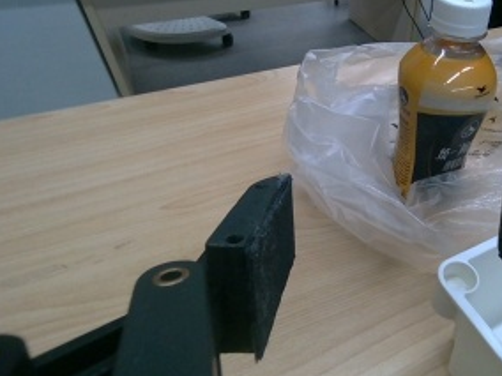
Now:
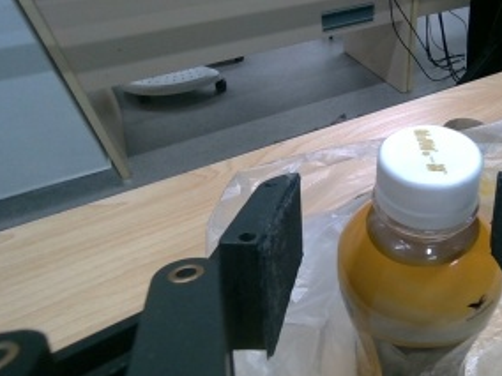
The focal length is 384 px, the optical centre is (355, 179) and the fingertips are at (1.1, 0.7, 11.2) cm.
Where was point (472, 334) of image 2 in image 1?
[479, 112]
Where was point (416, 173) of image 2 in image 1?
[457, 1]
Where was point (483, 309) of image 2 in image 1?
[485, 94]
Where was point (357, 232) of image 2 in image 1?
[414, 53]
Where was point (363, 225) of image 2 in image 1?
[418, 47]
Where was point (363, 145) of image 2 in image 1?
[397, 43]
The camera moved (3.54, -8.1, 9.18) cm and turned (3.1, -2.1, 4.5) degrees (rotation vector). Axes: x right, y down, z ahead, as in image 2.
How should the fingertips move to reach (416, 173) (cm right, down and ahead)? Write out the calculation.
In image 1: (457, 1)
Lens distortion: small
Without the rotation = (457, 1) rotated by (-3.1, 2.1, -4.5) degrees = (456, 16)
Shift in y = 16 - 173 = -157 px
Pixels from centre = 16 - 179 = -163 px
Depth = (focal length * move down - pixels from centre * move ahead) / shift = (384 * (-8.1) - (-163) * 9.18) / (-157) = (-3110.4 - (-1496.34)) / (-157) = -1614.06 / (-157) = 10.3 cm
Right of the camera = (x - centre x) * depth / focal length = (416 - 355) * 10.3 / 384 = 1.6 cm
Down from the camera = (y - centre y) * depth / focal length = (173 - 179) * 10.3 / 384 = -0.2 cm
From the fingertips = (right, down, depth) - fingertips = (1.6, -0.2, 10.3) - (1.1, 0.7, 11.2) = (0.5, -0.9, -0.9) cm
Between the fingers? maybe
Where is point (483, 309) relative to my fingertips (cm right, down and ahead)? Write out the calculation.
In image 1: (485, 94)
Lens distortion: small
Without the rotation = (485, 94) rotated by (-3.1, 2.1, -4.5) degrees = (493, 104)
Shift in y = 104 - 309 = -205 px
Pixels from centre = 104 - 179 = -75 px
Depth = (focal length * move down - pixels from centre * move ahead) / shift = (384 * (-8.1) - (-75) * 9.18) / (-205) = (-3110.4 - (-688.5)) / (-205) = -2421.9 / (-205) = 11.8 cm
Right of the camera = (x - centre x) * depth / focal length = (483 - 355) * 11.8 / 384 = 3.9 cm
Down from the camera = (y - centre y) * depth / focal length = (309 - 179) * 11.8 / 384 = 4.0 cm
From the fingertips = (right, down, depth) - fingertips = (3.9, 4.0, 11.8) - (1.1, 0.7, 11.2) = (2.8, 3.3, 0.6) cm
Between the fingers? no
